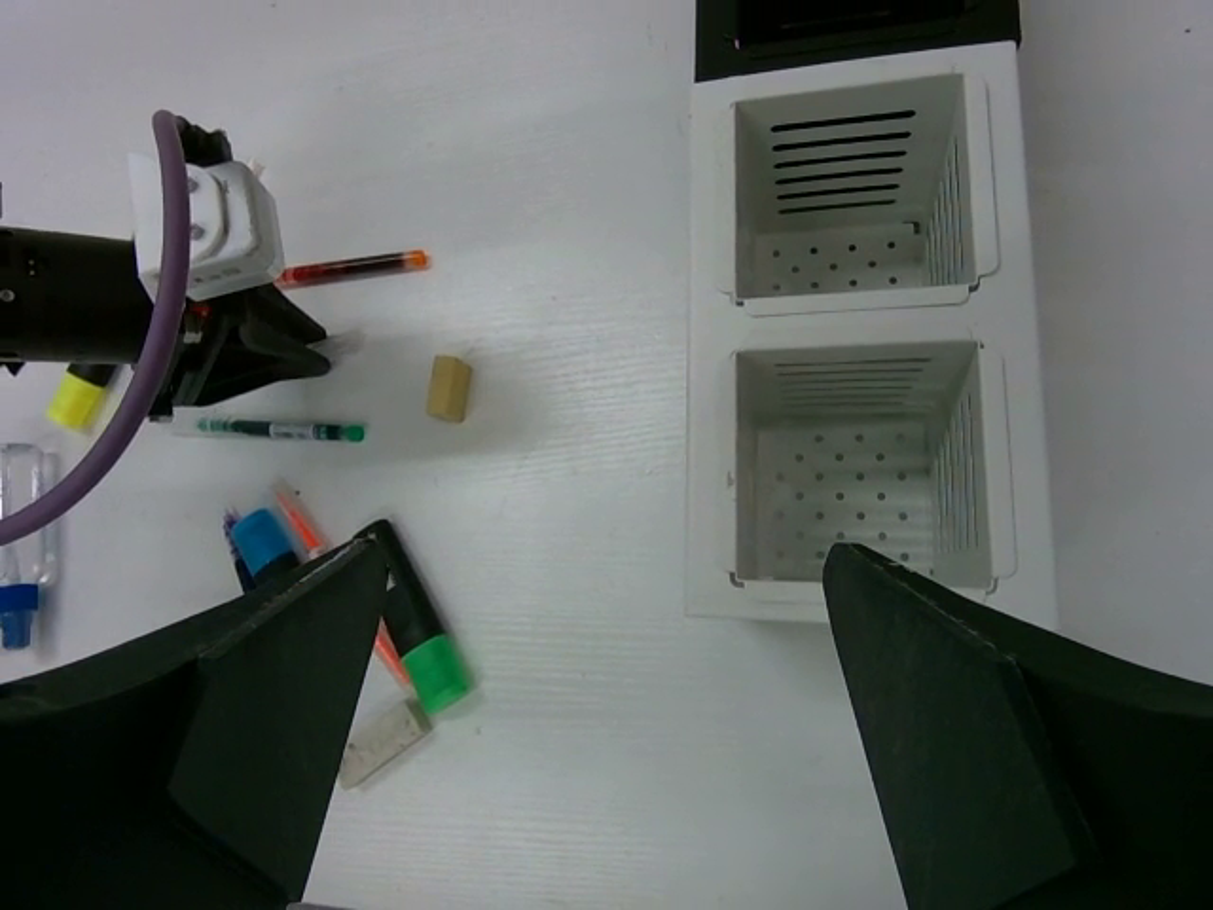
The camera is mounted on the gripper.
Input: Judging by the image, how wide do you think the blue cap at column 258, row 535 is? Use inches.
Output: 1.1
